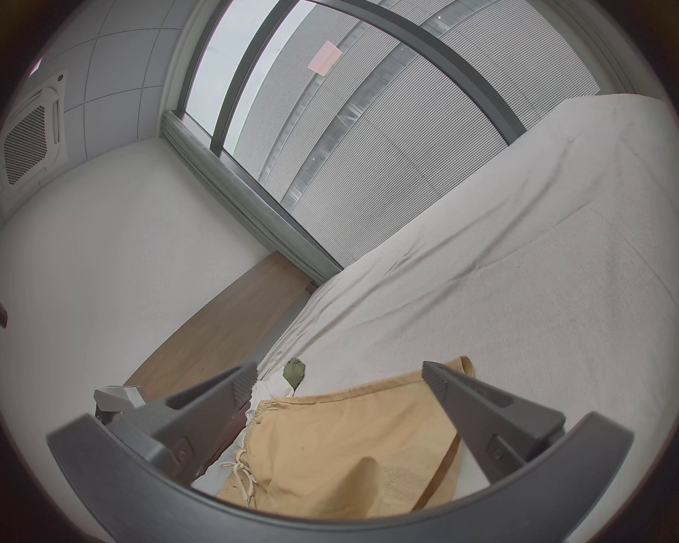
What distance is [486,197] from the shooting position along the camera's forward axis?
1.278 feet

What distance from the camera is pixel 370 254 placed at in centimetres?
100.6

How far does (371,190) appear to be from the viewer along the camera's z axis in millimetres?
1011

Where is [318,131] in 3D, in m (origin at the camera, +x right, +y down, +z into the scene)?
(-0.126, -0.848, 0.938)

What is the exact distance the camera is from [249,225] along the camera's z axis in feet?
4.587

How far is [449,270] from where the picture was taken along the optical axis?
12.55 inches

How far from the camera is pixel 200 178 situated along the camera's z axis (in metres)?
1.311

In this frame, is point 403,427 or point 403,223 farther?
point 403,223

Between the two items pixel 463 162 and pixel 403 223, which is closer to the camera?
pixel 463 162

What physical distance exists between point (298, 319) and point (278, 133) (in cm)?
125.3

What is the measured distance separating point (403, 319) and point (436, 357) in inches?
4.90

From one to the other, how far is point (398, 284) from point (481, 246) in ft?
0.718

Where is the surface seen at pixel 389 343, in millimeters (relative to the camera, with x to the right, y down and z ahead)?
(88, 126, 304)

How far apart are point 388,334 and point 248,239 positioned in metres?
1.441

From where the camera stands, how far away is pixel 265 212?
1245 mm

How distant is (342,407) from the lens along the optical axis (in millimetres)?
260

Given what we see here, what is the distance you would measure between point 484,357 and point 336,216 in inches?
45.95

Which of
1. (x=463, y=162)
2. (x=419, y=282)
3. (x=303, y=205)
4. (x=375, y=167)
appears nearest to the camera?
(x=419, y=282)

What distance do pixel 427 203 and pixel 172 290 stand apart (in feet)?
5.231

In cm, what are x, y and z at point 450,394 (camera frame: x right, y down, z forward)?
(5.0, 5.5, 6.5)

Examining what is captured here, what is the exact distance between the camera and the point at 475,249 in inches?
11.50

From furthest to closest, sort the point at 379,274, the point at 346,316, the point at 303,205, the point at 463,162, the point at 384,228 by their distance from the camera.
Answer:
the point at 303,205, the point at 384,228, the point at 463,162, the point at 379,274, the point at 346,316

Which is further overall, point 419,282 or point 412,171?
point 412,171
